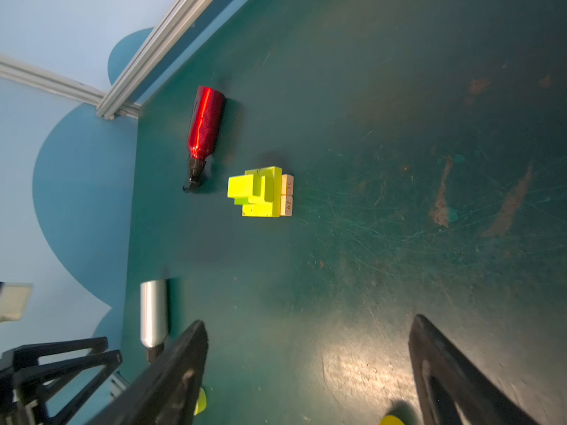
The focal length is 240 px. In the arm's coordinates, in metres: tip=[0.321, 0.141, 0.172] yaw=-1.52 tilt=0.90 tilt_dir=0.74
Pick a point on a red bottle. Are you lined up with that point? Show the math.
Red bottle: at (209, 102)
Going straight down, the gripper lands at: (409, 279)
Gap right in the picture ~ -0.297 m
Gap up in the picture ~ 0.254 m
Picture right, in the arm's axes = (cos(yaw), sin(yaw)) = (cos(-1.52), sin(-1.52)) = (0.051, -0.999)
Picture up, in the arm's axes = (-sin(yaw), cos(yaw)) = (0.999, 0.051)
Move = gap right * picture right + gap up * picture up = -0.297 * (0.051, -0.999) + 0.254 * (0.999, 0.051) = (0.239, 0.310) m
New position = tip + move = (0.321, 0.141) + (0.239, 0.310) = (0.560, 0.451) m
Distance to move = sqrt(0.239**2 + 0.310**2) = 0.391 m
Lined up (within 0.02 m)? 0.391 >= 0.02, so no
